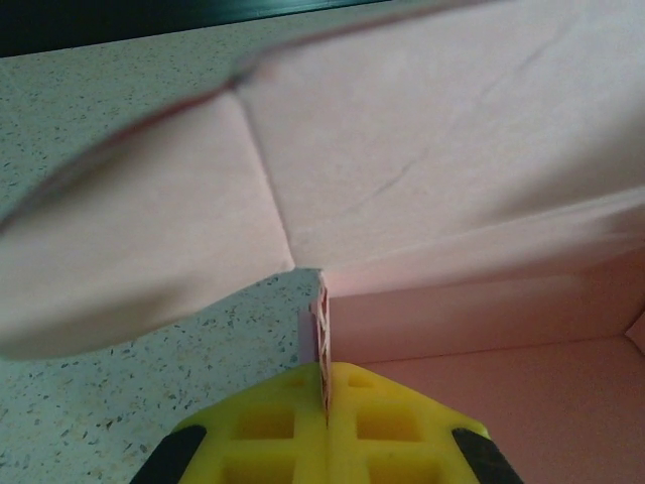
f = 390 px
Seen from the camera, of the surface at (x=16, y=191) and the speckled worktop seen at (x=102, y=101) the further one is the speckled worktop seen at (x=102, y=101).
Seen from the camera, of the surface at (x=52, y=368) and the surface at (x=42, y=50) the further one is the surface at (x=42, y=50).
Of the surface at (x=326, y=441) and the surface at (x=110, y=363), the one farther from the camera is the surface at (x=110, y=363).
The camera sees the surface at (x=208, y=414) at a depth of 6.8 cm.
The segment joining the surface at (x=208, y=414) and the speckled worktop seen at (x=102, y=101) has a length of 33.6 cm.
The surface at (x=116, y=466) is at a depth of 15.0 cm.
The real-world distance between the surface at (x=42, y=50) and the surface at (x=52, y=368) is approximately 36.8 cm.
